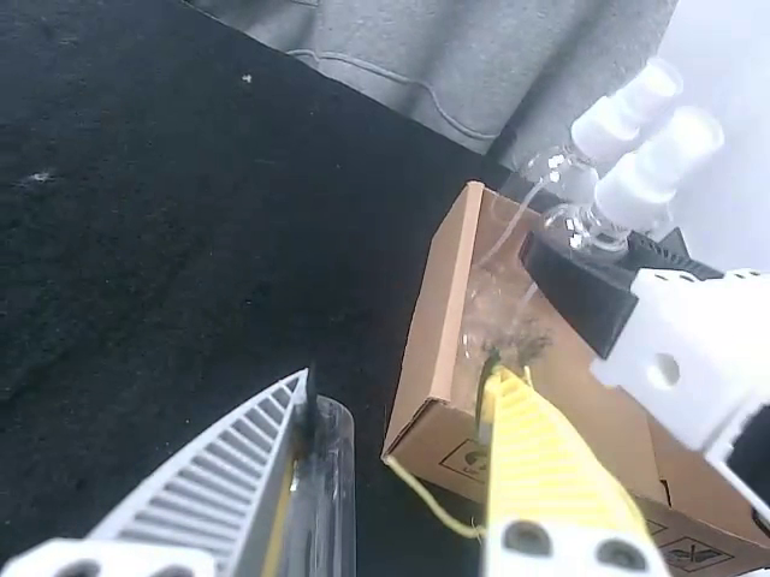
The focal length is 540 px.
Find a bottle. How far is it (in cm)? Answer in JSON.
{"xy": [634, 192], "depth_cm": 20.3}
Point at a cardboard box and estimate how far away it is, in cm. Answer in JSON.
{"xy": [706, 535], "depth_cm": 20.3}
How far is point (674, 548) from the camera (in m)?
0.214
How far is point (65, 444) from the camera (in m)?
0.183
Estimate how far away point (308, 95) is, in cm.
38.2
